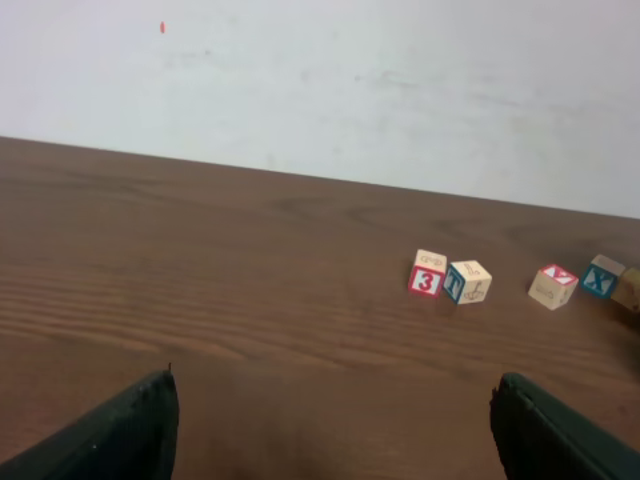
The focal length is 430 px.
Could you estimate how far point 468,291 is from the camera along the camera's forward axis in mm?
394

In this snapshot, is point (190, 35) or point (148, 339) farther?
point (190, 35)

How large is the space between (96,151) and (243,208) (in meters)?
0.244

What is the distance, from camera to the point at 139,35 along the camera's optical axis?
20.59 inches

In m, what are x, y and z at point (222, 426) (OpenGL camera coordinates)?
(-0.060, -0.115, -0.269)

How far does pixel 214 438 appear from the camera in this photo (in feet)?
0.857

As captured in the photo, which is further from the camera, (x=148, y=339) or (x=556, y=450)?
(x=148, y=339)

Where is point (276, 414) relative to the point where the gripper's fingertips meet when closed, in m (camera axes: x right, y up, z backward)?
(-0.031, -0.079, -0.185)

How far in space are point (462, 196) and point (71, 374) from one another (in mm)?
519

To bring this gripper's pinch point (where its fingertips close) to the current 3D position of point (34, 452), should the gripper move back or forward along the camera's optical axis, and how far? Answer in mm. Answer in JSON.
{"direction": "back", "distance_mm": 34}

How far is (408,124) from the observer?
1.867ft

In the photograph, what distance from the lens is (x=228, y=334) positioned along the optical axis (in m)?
0.336

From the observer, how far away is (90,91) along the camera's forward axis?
0.559 meters

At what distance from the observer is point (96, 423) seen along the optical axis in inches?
2.72

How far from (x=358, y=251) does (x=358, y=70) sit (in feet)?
0.772

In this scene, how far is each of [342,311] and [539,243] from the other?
0.303m

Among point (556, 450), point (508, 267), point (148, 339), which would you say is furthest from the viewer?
point (508, 267)

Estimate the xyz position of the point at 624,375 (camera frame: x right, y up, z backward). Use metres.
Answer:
(0.254, -0.113, -0.348)

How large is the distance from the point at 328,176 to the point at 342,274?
0.225m

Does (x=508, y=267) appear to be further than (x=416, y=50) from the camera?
No

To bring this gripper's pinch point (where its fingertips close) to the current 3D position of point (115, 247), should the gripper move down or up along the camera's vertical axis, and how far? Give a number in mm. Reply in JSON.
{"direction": "up", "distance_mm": 27}

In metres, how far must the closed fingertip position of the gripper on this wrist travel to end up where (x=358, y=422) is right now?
0.207

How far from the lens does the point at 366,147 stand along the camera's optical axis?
23.12 inches

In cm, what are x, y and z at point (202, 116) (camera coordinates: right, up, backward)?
(-15.4, 16.2, -57.2)

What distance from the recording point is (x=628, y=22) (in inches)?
19.58

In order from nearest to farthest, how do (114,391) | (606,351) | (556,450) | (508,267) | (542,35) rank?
(556,450) < (114,391) < (606,351) < (508,267) < (542,35)

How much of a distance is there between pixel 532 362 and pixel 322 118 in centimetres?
38.2
